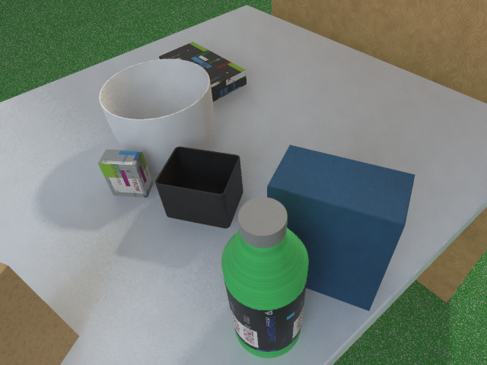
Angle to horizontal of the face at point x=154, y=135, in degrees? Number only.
89
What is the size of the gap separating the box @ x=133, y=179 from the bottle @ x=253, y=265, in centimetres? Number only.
18
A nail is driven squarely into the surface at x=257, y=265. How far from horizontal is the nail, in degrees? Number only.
29
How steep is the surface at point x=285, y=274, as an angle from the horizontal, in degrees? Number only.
61
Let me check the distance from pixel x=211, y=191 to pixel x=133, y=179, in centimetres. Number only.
9
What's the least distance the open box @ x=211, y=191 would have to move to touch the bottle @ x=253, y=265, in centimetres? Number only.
9
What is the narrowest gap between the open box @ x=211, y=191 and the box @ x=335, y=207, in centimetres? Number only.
6
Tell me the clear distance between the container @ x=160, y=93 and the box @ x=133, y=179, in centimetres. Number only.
1
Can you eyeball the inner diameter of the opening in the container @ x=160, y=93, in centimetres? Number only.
13
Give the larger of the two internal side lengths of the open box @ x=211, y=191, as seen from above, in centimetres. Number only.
8
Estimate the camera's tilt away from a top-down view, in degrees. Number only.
44
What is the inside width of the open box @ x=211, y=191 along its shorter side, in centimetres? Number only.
6
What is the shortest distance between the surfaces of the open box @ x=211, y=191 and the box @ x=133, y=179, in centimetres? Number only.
3
